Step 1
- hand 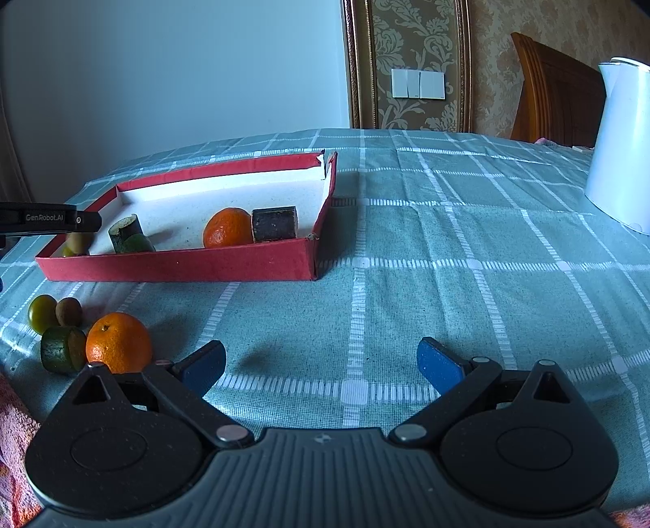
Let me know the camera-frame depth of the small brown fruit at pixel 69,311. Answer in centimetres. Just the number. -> 17.9
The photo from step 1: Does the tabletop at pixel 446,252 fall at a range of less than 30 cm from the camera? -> Yes
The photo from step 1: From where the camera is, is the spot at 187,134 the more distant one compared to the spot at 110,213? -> Yes
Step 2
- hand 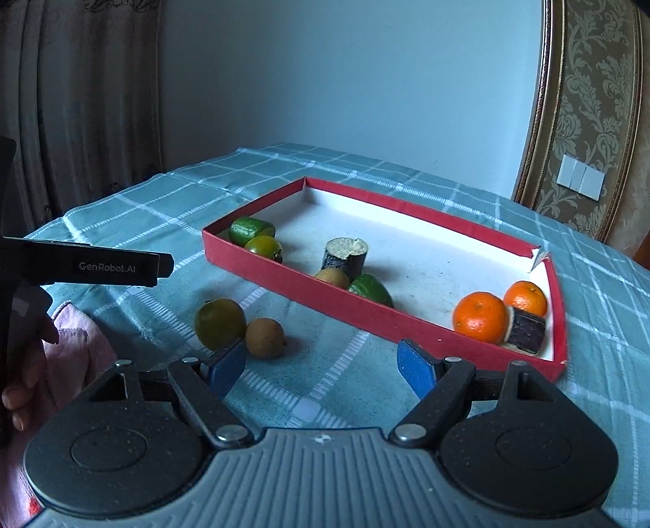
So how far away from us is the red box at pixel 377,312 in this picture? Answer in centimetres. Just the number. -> 20.0
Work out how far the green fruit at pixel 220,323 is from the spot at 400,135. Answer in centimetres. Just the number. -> 80.4
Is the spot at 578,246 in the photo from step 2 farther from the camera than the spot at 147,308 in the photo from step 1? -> Yes
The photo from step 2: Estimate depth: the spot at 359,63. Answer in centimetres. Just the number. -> 71.5
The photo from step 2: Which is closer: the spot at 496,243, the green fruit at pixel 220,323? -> green fruit at pixel 220,323
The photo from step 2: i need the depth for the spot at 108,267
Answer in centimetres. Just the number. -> 13.5
